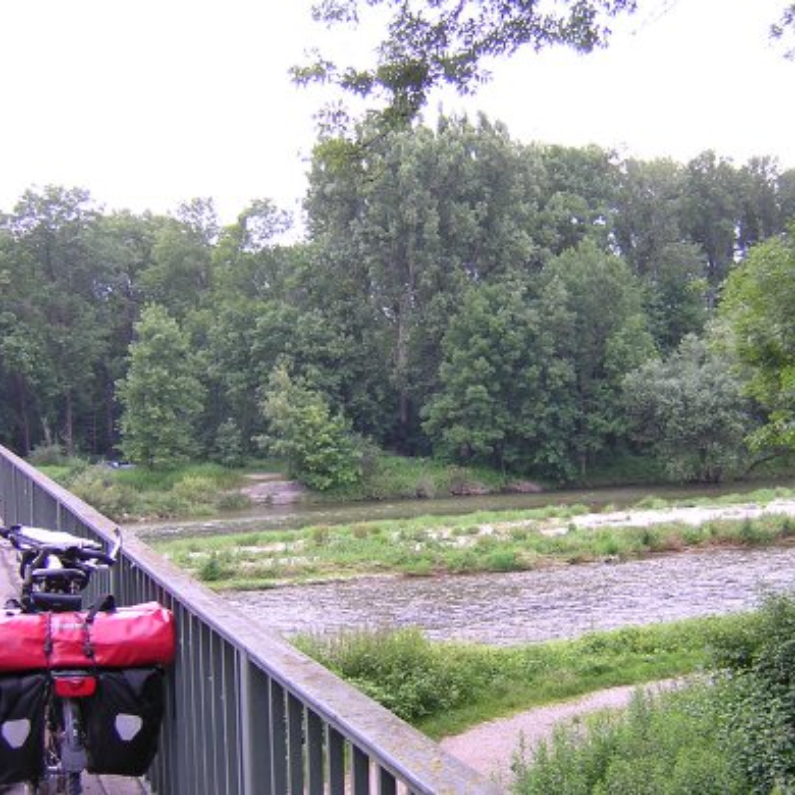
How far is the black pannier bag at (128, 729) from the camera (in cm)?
321.1
